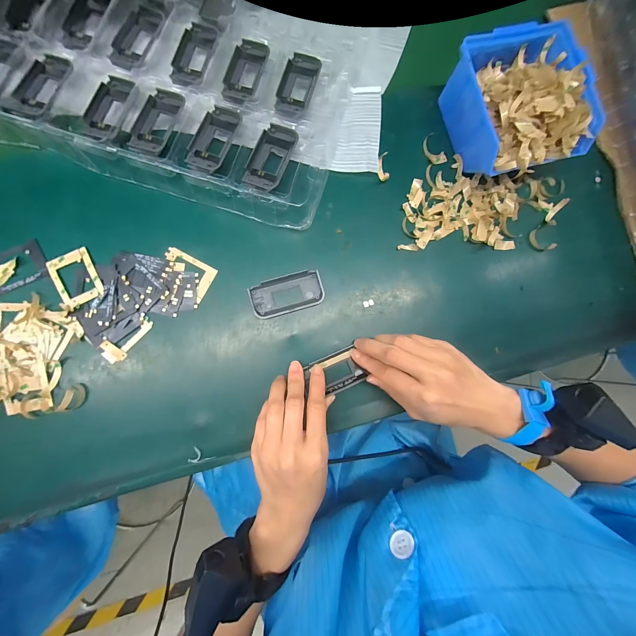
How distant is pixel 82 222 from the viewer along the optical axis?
0.29 m

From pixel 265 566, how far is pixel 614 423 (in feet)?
1.05

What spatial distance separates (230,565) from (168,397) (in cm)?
15.2

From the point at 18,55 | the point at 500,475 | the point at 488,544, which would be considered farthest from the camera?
the point at 18,55

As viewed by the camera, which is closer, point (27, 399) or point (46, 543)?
point (27, 399)

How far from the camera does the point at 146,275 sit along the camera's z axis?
28.5 centimetres

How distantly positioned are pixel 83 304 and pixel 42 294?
1.60 inches

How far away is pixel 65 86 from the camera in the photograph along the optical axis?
28.7 centimetres

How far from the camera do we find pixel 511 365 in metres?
0.31

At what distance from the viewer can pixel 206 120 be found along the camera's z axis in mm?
295

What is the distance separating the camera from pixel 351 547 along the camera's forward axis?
253mm

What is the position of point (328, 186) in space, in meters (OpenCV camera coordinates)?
(0.011, -0.145, 0.311)

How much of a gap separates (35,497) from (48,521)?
254 millimetres

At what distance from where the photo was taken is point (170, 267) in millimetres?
289

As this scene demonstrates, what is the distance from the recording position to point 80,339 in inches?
10.92

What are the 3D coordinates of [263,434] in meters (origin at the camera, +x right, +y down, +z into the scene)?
(-0.049, 0.104, 0.251)

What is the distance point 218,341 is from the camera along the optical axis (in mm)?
289

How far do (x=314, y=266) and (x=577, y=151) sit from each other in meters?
0.31

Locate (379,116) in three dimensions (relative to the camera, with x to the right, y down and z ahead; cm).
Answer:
(7.0, -22.9, 32.0)

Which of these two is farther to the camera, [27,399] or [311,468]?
[27,399]

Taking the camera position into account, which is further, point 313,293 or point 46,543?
point 46,543

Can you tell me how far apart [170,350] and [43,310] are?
126 mm

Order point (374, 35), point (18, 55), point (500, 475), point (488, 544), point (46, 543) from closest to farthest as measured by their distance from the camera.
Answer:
point (488, 544) → point (500, 475) → point (18, 55) → point (374, 35) → point (46, 543)
